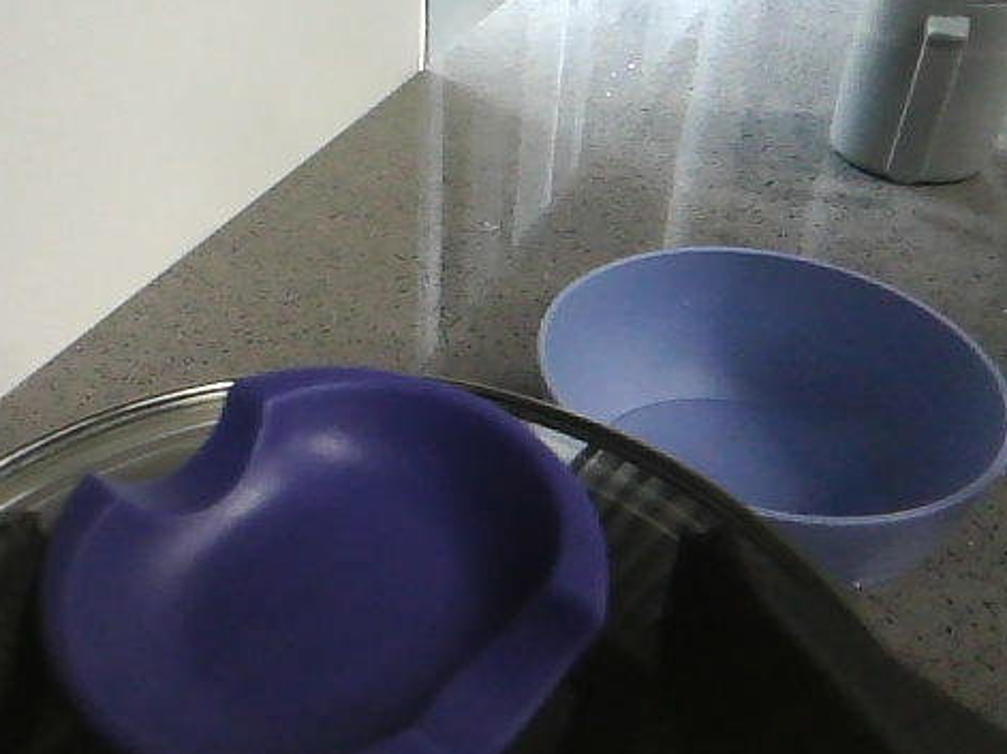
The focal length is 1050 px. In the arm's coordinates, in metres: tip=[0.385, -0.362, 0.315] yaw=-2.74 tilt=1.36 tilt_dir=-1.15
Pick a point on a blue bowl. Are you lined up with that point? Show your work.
Blue bowl: pixel (317, 622)
Where the gripper would land if lowered vertically: (365, 596)
Gap right in the image ≈ -0.005 m
Gap up in the image ≈ -0.005 m
Image right, in the arm's axes = (cos(yaw), sin(yaw)) = (cos(-2.74), sin(-2.74)) = (-0.920, -0.391)
Image up, in the arm's axes = (-sin(yaw), cos(yaw)) = (0.391, -0.920)
Move = gap right · image right + gap up · image up = -0.005 · (-0.920, -0.391) + (-0.005) · (0.391, -0.920) = (0.003, 0.007) m
New position = tip + move = (0.385, -0.362) + (0.003, 0.007) = (0.388, -0.355) m
Length of the move = √(0.003² + 0.007²) = 0.008 m
Lined up (within 0.02 m)? 0.008 < 0.02, so yes
